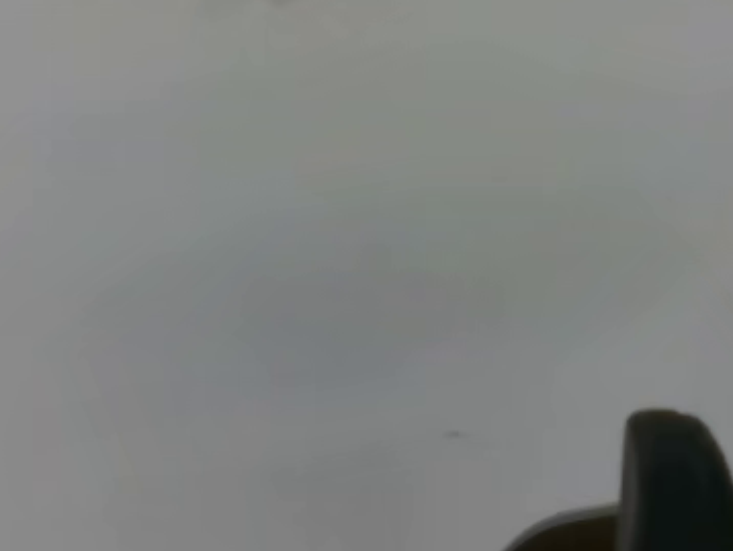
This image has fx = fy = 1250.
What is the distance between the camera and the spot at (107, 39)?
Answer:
Somewhere near 21.4 inches.
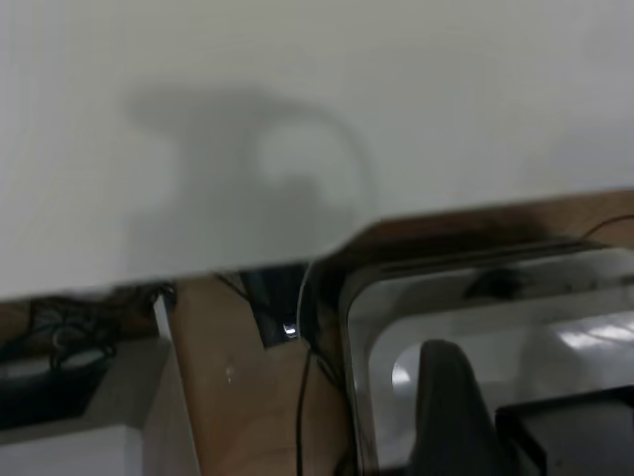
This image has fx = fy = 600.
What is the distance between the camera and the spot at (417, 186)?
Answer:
Somewhere near 17.8 inches.
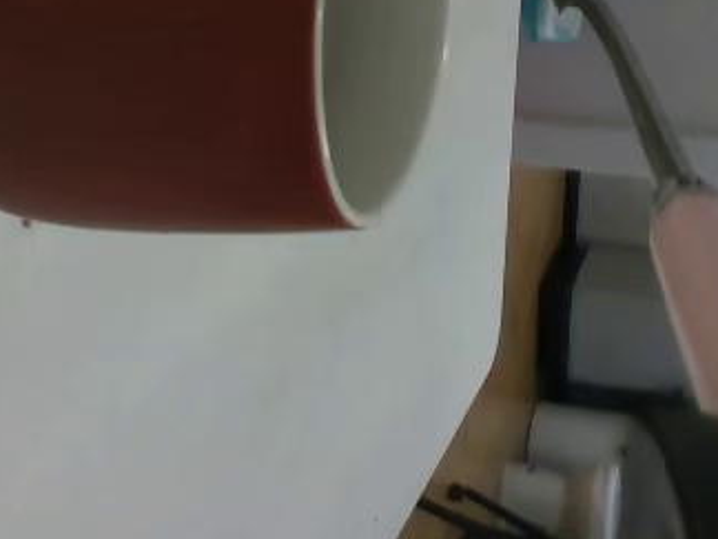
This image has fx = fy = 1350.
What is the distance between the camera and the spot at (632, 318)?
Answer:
Somewhere near 153.3 inches.
